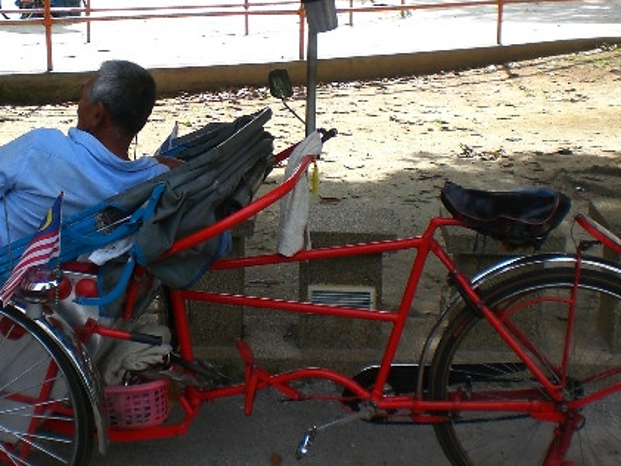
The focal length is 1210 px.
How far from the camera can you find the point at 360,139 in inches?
383

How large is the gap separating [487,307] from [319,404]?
1216 mm

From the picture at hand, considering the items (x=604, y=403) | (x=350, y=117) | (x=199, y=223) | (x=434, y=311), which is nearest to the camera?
(x=199, y=223)

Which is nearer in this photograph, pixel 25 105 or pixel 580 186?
pixel 580 186

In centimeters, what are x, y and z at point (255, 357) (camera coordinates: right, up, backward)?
(-21, -49, -475)

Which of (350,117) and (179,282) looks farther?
(350,117)

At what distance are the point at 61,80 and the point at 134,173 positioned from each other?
8.37m

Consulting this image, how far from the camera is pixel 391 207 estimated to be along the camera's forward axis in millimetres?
7444

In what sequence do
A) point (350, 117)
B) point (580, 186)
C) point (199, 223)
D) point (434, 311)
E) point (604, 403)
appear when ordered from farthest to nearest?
1. point (350, 117)
2. point (580, 186)
3. point (434, 311)
4. point (604, 403)
5. point (199, 223)

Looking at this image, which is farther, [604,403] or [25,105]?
[25,105]

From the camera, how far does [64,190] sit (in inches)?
143

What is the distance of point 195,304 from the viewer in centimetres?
482

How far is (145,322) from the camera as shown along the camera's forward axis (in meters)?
4.15

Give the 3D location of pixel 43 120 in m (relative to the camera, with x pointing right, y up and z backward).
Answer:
(-2.38, 1.01, -10.67)

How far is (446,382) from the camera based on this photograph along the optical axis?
3.67m

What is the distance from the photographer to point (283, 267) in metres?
6.09

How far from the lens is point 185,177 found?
3.52 meters

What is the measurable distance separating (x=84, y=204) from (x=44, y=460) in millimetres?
872

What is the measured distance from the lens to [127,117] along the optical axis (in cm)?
383

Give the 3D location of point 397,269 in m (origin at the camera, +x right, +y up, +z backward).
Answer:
(0.43, -0.18, -6.10)

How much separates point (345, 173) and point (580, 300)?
4318 mm

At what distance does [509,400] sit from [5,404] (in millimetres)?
1514

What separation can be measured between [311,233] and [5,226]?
1.30 m
